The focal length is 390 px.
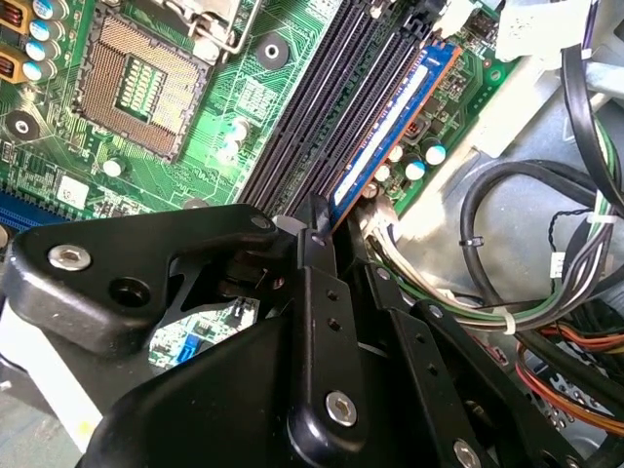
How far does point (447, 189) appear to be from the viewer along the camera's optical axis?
0.179m

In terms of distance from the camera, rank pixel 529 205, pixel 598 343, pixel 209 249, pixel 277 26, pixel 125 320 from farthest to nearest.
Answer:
pixel 529 205, pixel 598 343, pixel 277 26, pixel 209 249, pixel 125 320

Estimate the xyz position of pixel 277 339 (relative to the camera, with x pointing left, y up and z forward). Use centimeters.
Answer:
(0.7, -2.2, 8.0)

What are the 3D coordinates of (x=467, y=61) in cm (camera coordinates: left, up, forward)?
(-5.8, 6.3, 14.2)

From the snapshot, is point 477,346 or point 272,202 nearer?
point 477,346

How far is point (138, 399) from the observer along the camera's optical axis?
5.6 centimetres

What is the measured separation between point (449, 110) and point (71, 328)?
0.471 ft

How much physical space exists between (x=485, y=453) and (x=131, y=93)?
15.9 centimetres

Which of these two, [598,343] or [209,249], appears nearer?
[209,249]

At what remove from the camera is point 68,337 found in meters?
0.064

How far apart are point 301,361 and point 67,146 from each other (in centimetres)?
14.7

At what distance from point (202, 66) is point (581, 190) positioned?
0.166 metres

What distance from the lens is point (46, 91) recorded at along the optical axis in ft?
0.486

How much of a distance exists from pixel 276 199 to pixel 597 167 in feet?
0.378

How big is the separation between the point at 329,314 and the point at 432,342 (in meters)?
0.027

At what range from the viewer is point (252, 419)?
0.061 m

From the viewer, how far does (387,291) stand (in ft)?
0.377

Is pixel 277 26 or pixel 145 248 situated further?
pixel 277 26

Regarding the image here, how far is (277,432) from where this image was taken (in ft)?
0.202

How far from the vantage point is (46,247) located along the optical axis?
6.6cm

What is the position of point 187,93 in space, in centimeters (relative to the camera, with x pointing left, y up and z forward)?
(4.7, 5.4, 14.7)

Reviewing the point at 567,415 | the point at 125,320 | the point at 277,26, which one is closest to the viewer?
the point at 125,320

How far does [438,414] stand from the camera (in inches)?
2.75
